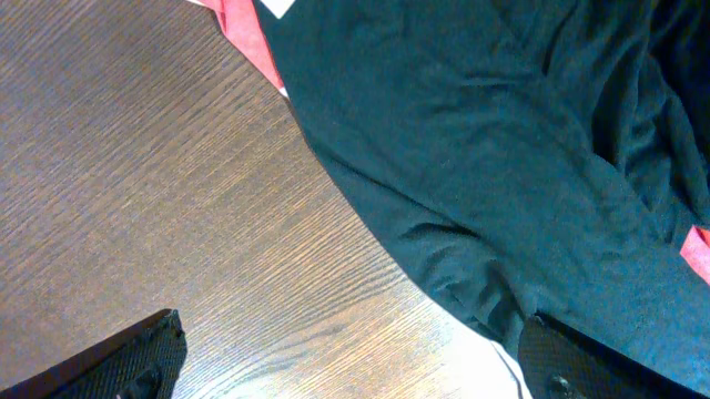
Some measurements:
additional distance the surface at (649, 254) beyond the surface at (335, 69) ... 36 millimetres
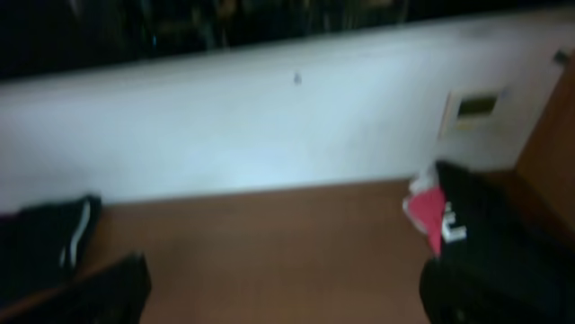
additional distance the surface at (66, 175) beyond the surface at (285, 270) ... 222 millimetres
